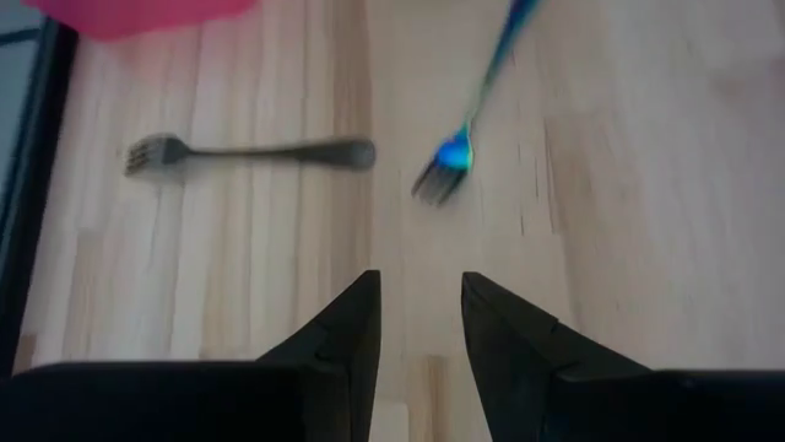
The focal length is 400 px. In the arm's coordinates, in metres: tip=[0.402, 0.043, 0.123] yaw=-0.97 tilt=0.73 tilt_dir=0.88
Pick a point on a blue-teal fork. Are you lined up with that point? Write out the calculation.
Blue-teal fork: at (448, 167)
Spot straight below the gripper: (468, 331)
Gap right in the image ≈ -0.005 m
Gap up in the image ≈ 0.098 m
Image right, in the arm's axes = (cos(yaw), sin(yaw)) = (cos(-0.97), sin(-0.97)) = (0.565, -0.825)
Image up, in the arm's axes = (-sin(yaw), cos(yaw)) = (0.825, 0.565)
Move = gap right × image right + gap up × image up = -0.005 × (0.565, -0.825) + 0.098 × (0.825, 0.565) = (0.078, 0.059) m
Target = tip + move = (0.402, 0.043) + (0.078, 0.059) = (0.480, 0.102) m
Distance to move = √(0.078² + 0.059²) = 0.098 m
Lined up (within 0.02 m)? 0.098 ≥ 0.02, so no
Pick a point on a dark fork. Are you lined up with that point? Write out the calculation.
Dark fork: at (162, 149)
Spot straight below the gripper: (468, 331)
Gap right in the image ≈ -0.211 m
Gap up in the image ≈ 0.133 m
Image right, in the arm's axes = (cos(yaw), sin(yaw)) = (cos(-0.97), sin(-0.97)) = (0.565, -0.825)
Image up, in the arm's axes = (-sin(yaw), cos(yaw)) = (0.825, 0.565)
Move = gap right × image right + gap up × image up = -0.211 × (0.565, -0.825) + 0.133 × (0.825, 0.565) = (-0.009, 0.249) m
Target = tip + move = (0.402, 0.043) + (-0.009, 0.249) = (0.393, 0.292) m
Distance to move = √((-0.009)² + 0.249²) = 0.249 m
Lined up (within 0.02 m)? 0.249 ≥ 0.02, so no
